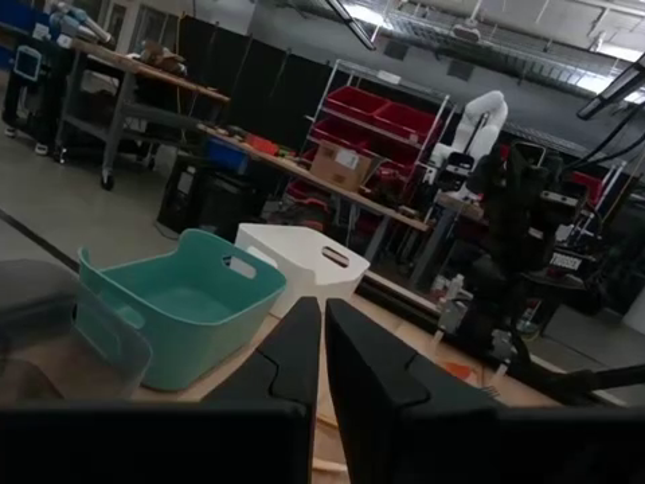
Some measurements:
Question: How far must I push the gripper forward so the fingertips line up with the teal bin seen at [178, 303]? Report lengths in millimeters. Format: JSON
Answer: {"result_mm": 352}

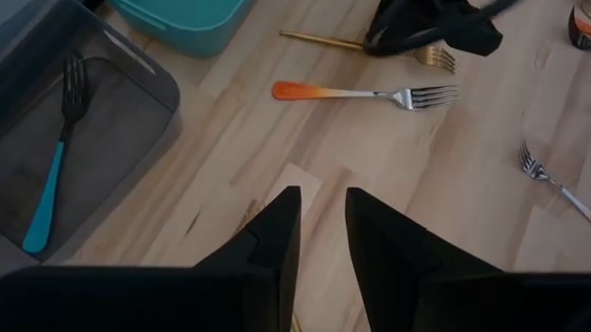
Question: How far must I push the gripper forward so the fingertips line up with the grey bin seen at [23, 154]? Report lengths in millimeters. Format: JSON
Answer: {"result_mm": 185}

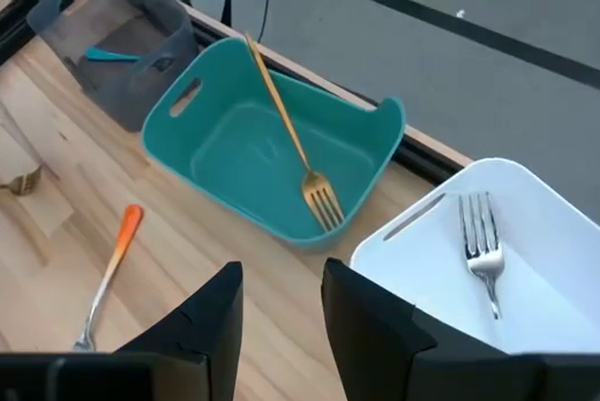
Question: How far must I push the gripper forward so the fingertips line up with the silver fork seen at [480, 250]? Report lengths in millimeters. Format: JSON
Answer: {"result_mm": 164}

